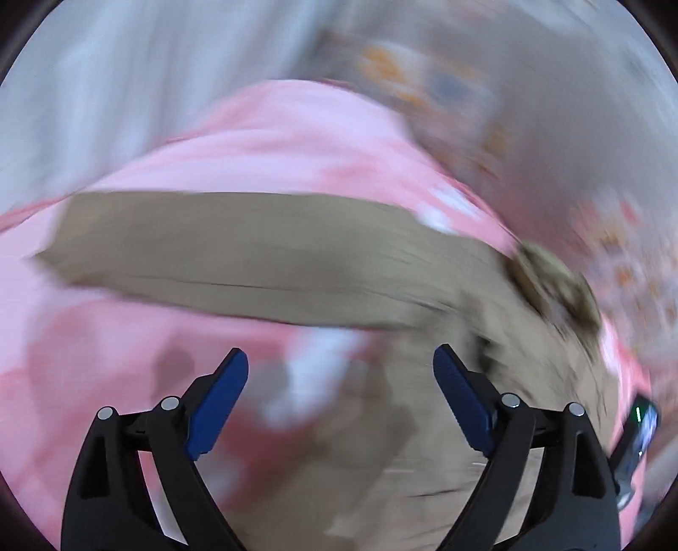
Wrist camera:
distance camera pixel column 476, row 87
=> 354 millimeters
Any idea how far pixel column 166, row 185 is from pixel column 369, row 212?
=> 230 millimeters
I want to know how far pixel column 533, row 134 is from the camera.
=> 338 millimeters
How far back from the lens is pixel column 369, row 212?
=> 281 millimeters
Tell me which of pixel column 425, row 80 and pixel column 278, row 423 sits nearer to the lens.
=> pixel column 278, row 423
